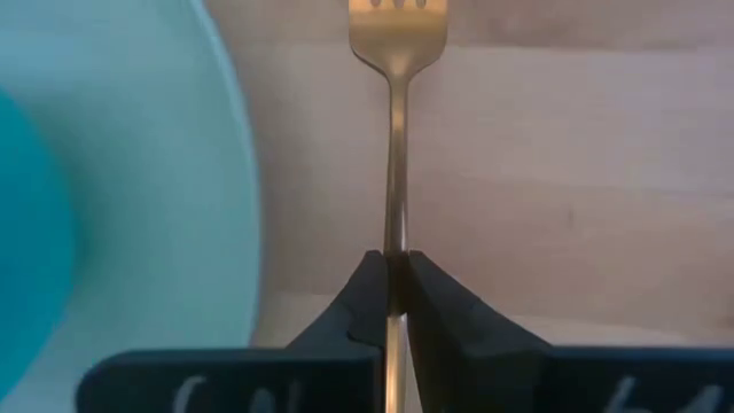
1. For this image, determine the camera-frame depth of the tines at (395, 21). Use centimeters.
About 11.8 cm.
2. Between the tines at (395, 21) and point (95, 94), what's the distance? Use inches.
About 4.7 in.
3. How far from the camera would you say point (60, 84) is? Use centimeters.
About 14.5 cm.
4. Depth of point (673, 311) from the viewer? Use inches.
About 4.8 in.
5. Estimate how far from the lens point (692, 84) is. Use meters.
About 0.118 m.
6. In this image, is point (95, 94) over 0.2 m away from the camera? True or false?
False.
